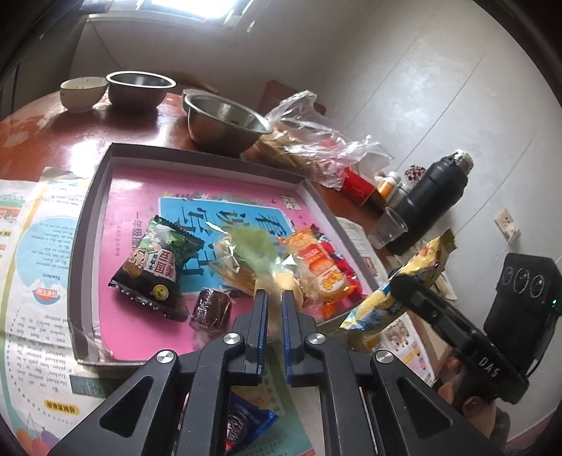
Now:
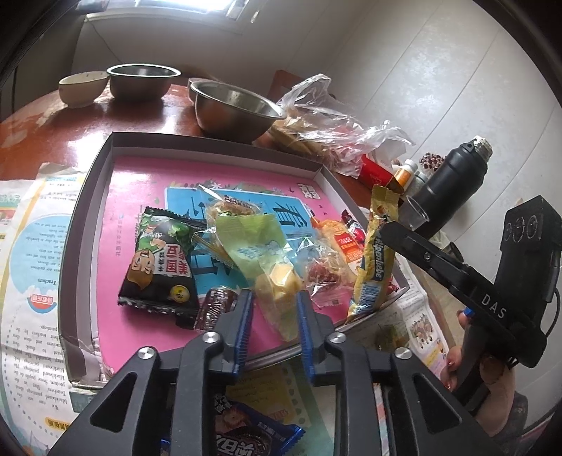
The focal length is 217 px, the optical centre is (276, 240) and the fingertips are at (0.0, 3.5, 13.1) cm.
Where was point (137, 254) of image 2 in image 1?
[136, 251]
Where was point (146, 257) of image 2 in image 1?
[142, 255]
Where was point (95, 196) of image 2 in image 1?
[96, 202]
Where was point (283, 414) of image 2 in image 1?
[259, 401]
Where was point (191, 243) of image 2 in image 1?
[185, 254]
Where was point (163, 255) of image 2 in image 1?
[156, 257]
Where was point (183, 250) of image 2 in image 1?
[176, 258]
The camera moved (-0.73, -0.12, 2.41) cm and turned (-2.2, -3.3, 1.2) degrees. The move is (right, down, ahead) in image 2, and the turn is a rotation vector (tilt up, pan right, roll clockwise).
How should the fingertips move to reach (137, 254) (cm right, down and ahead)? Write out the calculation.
In image 1: (136, 251)
Lens distortion: too large to triangulate
Depth by eye: about 11.2 cm
Right of the camera: about -8.4 cm
Down from the camera: about 0.8 cm
Offset = (right, down, depth) - fingertips = (-8.4, 0.8, 11.2) - (0.0, 3.5, 13.1) = (-8.4, -2.7, -1.9) cm
Would closing now pinch that exact spot? no
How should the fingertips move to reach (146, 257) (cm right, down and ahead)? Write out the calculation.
In image 1: (142, 255)
Lens distortion: too large to triangulate
Depth by eye: about 11.3 cm
Right of the camera: about -7.8 cm
Down from the camera: about 1.0 cm
Offset = (right, down, depth) - fingertips = (-7.8, 1.0, 11.3) - (0.0, 3.5, 13.1) = (-7.8, -2.5, -1.8) cm
Would closing now pinch that exact spot? no
